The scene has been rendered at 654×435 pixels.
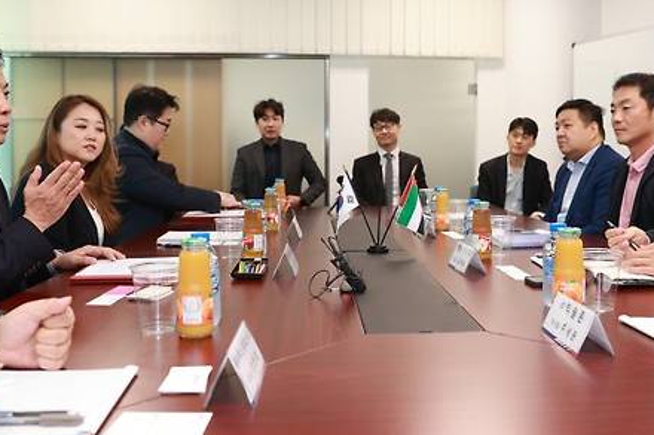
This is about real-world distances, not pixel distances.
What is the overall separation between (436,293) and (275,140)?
3.29 meters

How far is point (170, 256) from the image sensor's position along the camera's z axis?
2312mm

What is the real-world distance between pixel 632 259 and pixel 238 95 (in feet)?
14.4

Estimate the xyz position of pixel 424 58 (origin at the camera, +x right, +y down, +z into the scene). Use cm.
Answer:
(89, -145, 581)

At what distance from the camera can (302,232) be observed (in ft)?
9.73

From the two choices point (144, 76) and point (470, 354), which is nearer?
point (470, 354)

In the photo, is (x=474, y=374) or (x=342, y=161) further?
(x=342, y=161)

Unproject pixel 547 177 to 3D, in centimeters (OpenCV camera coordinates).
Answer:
(168, -31, 484)

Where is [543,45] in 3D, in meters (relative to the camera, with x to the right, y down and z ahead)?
(1.90, -1.51, 5.53)

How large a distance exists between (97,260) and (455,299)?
3.90 ft

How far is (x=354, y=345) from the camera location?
1.31 meters

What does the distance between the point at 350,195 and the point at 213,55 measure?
3.43 metres

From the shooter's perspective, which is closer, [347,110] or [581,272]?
[581,272]

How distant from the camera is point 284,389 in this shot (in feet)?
3.53

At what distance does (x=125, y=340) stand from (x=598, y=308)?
41.9 inches

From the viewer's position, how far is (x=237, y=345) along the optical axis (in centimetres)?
105

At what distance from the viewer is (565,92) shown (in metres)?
5.58

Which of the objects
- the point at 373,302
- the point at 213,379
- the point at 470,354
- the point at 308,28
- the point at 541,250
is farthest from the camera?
the point at 308,28

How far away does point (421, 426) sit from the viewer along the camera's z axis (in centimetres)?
93

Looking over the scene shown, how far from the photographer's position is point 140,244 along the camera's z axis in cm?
259

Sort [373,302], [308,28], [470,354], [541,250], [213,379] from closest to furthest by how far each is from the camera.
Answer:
[213,379], [470,354], [373,302], [541,250], [308,28]

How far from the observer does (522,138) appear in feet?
15.3

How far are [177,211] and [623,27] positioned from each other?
13.2 feet
